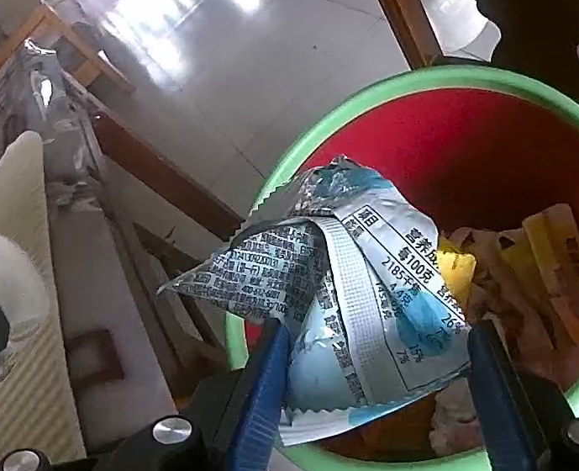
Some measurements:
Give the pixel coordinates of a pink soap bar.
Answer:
I can't see the pink soap bar here.
